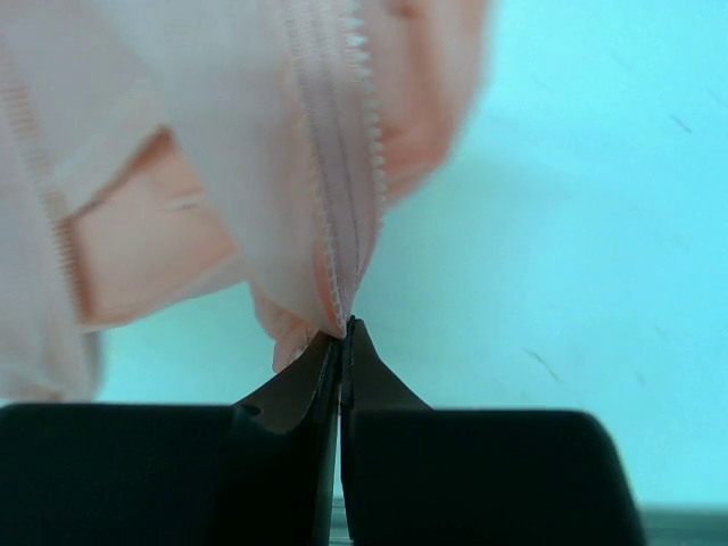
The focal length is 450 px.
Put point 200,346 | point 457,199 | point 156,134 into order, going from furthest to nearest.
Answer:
point 200,346, point 457,199, point 156,134

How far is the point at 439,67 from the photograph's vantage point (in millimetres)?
224

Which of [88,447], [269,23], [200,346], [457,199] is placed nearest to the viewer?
[88,447]

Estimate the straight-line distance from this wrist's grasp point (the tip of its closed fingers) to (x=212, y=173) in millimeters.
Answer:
122

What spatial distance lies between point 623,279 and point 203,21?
282 millimetres

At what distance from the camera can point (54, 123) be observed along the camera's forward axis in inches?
8.76

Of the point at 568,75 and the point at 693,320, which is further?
the point at 693,320

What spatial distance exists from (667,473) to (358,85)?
0.39 metres

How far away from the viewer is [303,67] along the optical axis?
20.1 cm

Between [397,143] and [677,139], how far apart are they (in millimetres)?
161

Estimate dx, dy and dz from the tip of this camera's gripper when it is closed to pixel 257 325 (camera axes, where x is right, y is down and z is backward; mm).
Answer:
(-60, 12, -129)

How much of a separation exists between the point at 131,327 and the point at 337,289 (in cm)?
18.4

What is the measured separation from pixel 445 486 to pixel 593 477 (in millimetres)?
10

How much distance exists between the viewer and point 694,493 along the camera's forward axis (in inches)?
15.00

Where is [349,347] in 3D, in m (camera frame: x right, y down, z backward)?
(-0.004, 0.018, -0.116)

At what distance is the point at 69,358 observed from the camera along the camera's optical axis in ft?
0.89

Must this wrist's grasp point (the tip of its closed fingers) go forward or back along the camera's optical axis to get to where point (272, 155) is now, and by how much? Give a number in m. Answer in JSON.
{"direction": "forward", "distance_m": 0.056}

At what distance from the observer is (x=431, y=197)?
0.25m

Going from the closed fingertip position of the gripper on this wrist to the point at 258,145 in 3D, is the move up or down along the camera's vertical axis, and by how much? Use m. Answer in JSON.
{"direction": "up", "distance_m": 0.080}

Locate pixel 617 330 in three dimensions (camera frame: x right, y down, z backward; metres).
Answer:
(0.173, 0.035, -0.302)

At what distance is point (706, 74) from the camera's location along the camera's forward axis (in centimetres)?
23.7

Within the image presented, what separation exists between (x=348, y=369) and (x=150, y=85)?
190 mm

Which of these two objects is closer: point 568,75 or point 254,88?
point 254,88

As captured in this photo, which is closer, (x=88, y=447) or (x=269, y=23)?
(x=88, y=447)

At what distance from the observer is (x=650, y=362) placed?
12.45 inches

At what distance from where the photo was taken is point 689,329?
30.7cm

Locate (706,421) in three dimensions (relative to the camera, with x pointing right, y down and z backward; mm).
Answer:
(269, 111, -346)
